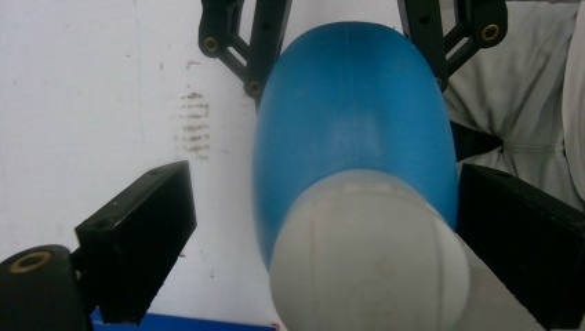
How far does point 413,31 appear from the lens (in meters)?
0.088

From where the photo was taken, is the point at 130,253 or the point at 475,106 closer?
the point at 130,253

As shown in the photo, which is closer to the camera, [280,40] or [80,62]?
[280,40]

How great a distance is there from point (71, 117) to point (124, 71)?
86 millimetres

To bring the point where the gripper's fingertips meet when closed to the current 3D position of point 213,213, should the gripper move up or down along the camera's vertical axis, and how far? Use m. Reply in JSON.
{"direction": "down", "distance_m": 0.045}

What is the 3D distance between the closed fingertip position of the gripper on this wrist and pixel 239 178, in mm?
224

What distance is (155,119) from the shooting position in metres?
0.328

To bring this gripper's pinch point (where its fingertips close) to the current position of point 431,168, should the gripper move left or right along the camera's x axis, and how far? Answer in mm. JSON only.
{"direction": "right", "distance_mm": 18}

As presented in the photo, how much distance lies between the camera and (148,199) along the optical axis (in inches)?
3.47

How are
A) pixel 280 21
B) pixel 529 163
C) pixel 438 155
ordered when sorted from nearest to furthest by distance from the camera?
pixel 438 155 → pixel 280 21 → pixel 529 163

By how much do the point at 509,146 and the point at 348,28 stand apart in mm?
475

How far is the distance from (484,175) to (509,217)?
1.5 centimetres

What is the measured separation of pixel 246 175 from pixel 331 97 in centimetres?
26.4

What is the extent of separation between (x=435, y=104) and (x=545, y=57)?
446mm

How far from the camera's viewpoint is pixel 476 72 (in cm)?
40.9

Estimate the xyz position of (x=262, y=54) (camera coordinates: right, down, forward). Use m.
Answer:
(-0.010, -0.036, 0.097)

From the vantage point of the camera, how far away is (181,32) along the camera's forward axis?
0.314 metres

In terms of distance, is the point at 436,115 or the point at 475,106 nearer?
the point at 436,115

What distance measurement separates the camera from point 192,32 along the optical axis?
313mm

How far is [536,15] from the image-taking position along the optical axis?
1.239ft

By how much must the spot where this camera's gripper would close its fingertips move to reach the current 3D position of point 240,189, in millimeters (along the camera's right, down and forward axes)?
(-67, 19, 215)

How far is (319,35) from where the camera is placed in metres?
0.081

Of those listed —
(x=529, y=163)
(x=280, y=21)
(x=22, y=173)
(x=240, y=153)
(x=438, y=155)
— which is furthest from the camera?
(x=529, y=163)

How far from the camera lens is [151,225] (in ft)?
0.295

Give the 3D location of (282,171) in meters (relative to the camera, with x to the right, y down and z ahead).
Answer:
(-0.002, 0.001, 0.065)

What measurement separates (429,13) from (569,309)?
8.5 centimetres

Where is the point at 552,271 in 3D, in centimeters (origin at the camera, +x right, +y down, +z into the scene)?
(6.6, 2.7, 7.6)
